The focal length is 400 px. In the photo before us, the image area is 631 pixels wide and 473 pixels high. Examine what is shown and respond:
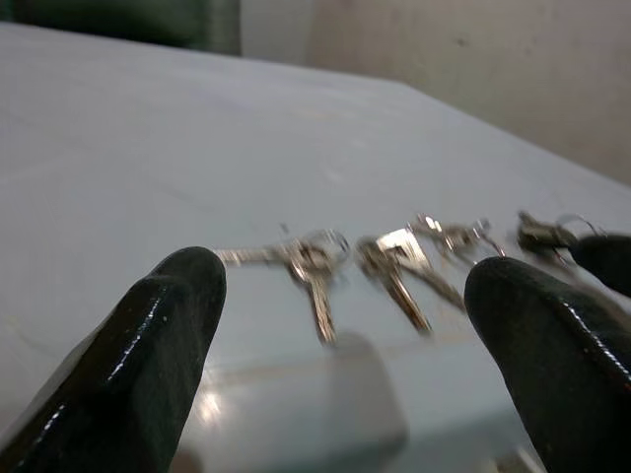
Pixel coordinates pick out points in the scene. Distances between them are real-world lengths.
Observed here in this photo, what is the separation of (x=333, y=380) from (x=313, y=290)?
43 millimetres

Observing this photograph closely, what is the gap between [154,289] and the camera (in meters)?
0.072

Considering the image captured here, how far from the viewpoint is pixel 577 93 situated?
834 mm

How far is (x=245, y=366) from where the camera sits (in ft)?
0.417

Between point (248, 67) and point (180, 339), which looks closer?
point (180, 339)

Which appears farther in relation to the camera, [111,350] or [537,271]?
[537,271]

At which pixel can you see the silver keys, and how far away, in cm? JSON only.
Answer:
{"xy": [311, 261], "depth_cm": 18.0}

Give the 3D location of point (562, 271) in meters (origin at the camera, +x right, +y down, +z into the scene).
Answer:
(0.140, 0.021, 0.236)

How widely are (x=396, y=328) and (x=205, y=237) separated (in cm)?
9.4

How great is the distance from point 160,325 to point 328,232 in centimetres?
14.9

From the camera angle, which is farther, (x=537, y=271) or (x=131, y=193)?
(x=131, y=193)

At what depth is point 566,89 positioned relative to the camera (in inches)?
33.22

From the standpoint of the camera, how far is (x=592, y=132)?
0.825 m

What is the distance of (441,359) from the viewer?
0.148 metres

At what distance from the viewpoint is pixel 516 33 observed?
2.957 feet

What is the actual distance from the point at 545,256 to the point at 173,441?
0.240 meters

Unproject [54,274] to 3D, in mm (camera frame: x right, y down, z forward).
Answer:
(-98, 14, 147)

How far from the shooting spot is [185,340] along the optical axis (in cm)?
7.8
